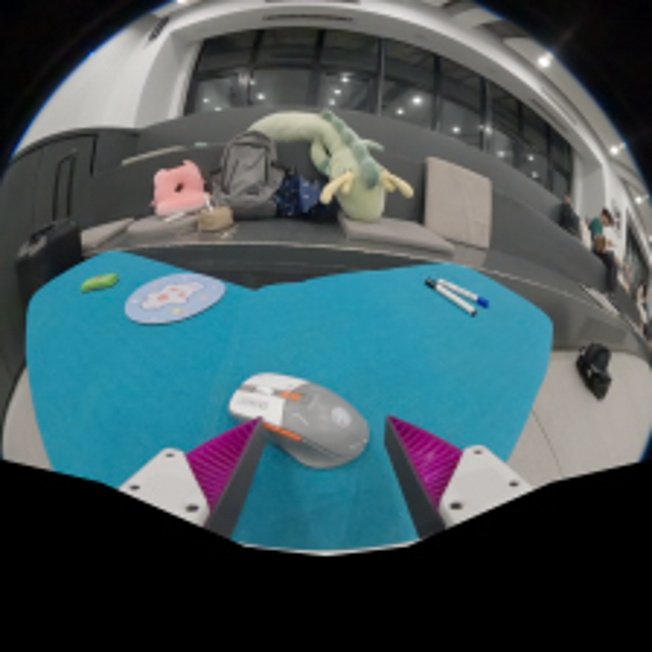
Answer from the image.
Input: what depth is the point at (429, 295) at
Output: 520 mm
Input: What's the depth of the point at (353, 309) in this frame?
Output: 426 mm
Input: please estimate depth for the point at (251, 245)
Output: 739 mm
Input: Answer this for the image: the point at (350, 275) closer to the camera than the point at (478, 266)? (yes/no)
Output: yes
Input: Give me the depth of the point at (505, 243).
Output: 1346 mm
